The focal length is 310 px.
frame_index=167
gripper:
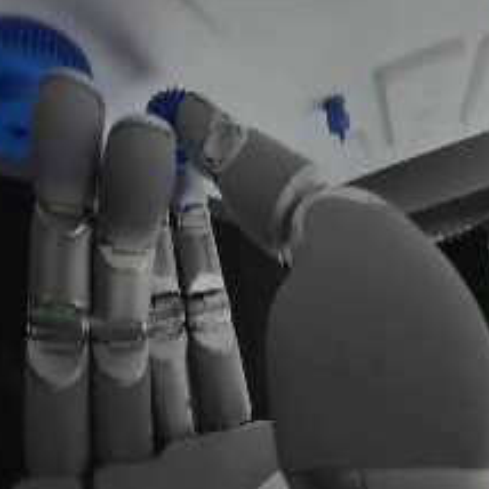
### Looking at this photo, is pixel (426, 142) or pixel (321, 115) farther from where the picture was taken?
pixel (426, 142)

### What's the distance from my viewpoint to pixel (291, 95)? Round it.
roughly 16cm

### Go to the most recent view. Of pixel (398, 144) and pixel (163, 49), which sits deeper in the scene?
pixel (398, 144)

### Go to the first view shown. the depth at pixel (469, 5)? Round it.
roughly 10cm

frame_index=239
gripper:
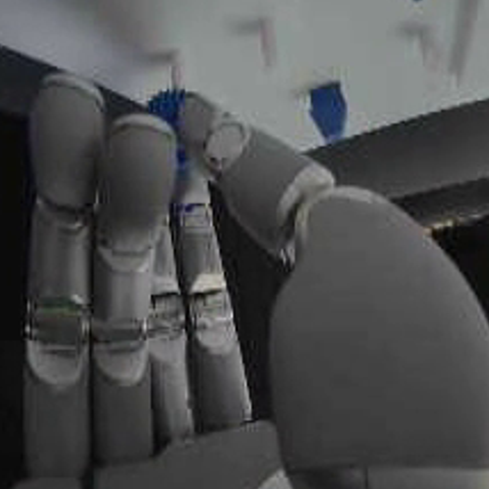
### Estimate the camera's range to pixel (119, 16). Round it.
roughly 9cm

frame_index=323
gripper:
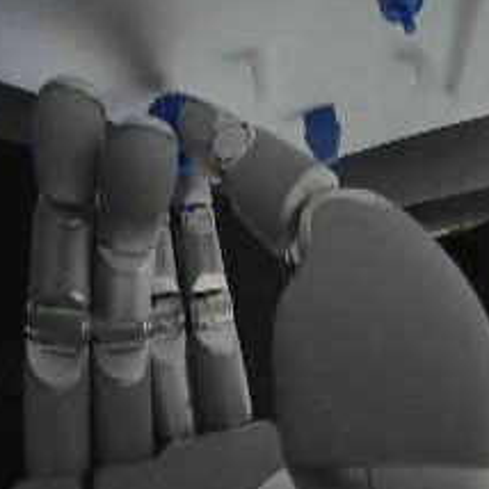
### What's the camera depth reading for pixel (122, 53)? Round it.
roughly 10cm

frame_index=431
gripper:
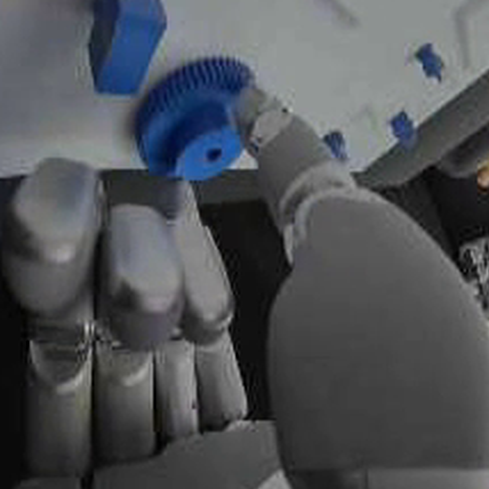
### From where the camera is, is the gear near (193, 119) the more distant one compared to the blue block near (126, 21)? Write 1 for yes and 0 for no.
1

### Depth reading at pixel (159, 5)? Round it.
roughly 6cm

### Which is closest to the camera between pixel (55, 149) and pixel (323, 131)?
pixel (55, 149)

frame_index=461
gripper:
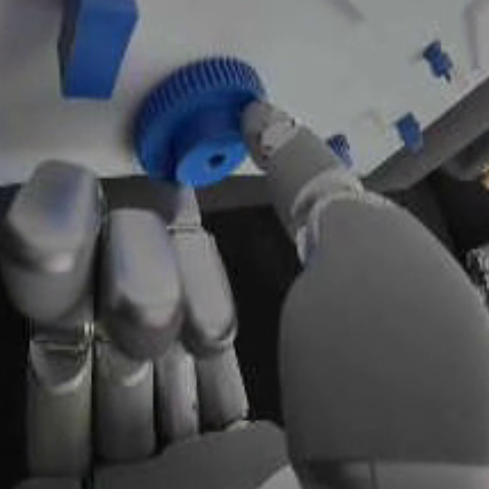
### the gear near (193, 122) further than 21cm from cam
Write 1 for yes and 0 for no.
0

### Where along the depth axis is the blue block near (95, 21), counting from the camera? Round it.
roughly 5cm

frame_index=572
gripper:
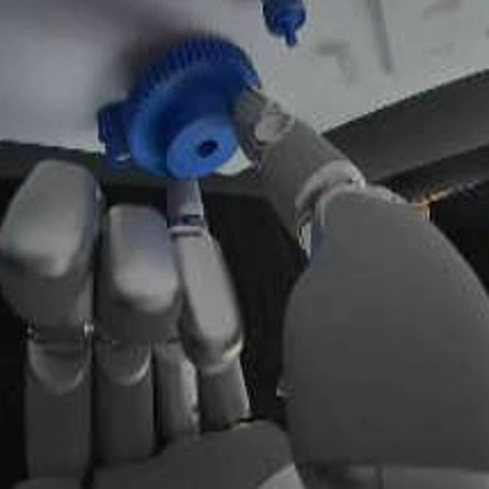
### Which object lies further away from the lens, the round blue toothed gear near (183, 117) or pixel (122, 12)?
the round blue toothed gear near (183, 117)

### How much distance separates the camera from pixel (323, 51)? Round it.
roughly 13cm

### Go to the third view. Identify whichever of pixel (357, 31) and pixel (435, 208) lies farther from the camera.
pixel (435, 208)

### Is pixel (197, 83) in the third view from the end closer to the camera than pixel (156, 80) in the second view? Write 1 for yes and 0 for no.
1

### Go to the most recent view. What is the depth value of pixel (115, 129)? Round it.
roughly 13cm

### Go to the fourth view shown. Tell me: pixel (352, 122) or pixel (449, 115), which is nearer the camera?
pixel (352, 122)

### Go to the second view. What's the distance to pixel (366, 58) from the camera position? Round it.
roughly 14cm

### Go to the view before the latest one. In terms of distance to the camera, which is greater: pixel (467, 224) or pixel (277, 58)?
pixel (467, 224)

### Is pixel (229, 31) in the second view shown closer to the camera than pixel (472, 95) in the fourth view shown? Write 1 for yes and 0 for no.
1

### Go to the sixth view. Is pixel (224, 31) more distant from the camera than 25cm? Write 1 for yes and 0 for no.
0

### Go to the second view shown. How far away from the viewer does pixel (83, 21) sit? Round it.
roughly 9cm

